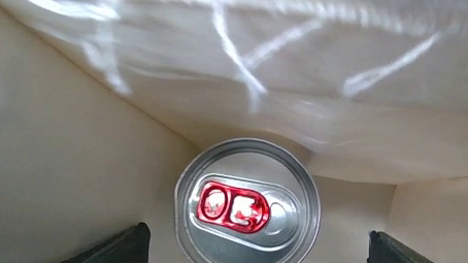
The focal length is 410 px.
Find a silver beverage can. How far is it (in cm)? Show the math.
Pixel: (246, 198)
Endpoints: (175, 211), (320, 211)
Size in the image = 320 − 175 = 145 px
Actual size ≈ 4.9 cm
Depth = focal length × actual size ÷ size in the image = 410 × 4.9 ÷ 145 = 13.9 cm
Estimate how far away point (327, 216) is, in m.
0.266
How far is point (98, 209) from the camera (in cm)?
13.1
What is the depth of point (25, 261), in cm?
10.4
